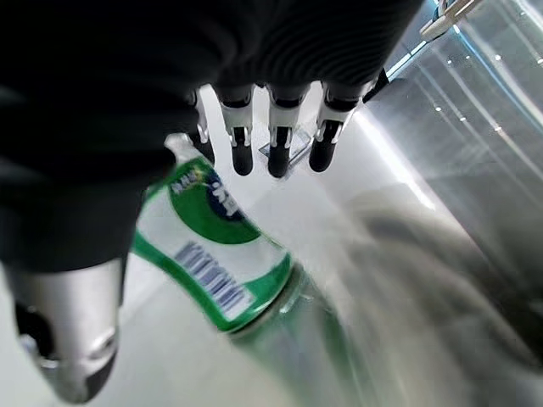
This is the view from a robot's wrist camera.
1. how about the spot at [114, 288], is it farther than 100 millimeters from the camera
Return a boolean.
false
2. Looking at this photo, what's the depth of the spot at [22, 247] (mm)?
49 millimeters or so.
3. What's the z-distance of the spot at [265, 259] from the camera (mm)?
The spot at [265, 259] sits about 160 millimeters away.
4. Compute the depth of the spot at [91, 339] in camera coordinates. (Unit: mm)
The spot at [91, 339] sits about 60 millimeters away.
